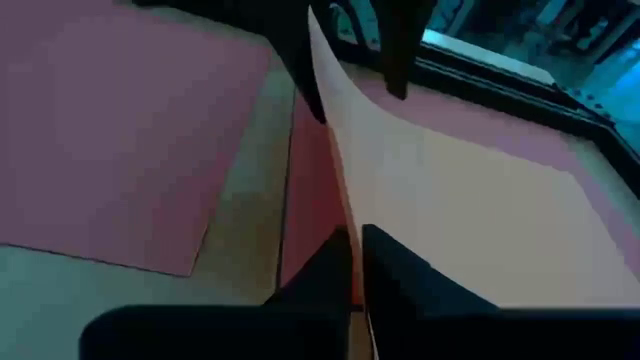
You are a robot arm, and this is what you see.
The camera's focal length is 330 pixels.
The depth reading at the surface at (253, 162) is 212mm.
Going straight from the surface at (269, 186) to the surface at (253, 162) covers 21mm.
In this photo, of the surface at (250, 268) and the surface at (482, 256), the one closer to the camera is the surface at (250, 268).
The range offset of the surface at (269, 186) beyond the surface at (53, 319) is 76mm.
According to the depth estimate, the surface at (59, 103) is 195mm from the camera.
